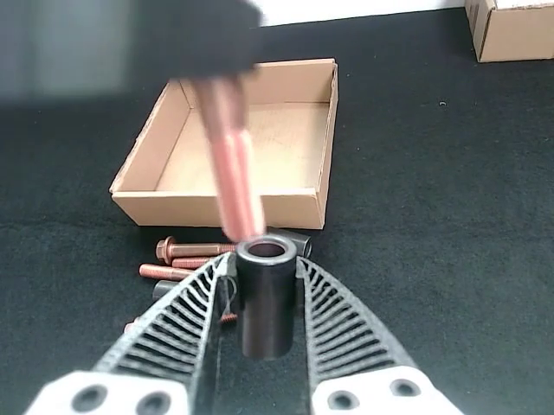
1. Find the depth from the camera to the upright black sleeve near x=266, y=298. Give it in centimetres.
11.9 cm
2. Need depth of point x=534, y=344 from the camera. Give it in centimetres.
21.9 cm
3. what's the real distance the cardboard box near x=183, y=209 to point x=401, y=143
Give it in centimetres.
18.8 cm
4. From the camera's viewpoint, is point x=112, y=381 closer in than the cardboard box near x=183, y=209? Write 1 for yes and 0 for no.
1
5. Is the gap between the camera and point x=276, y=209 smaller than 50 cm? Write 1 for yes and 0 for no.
1
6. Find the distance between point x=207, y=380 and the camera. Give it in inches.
3.5 in
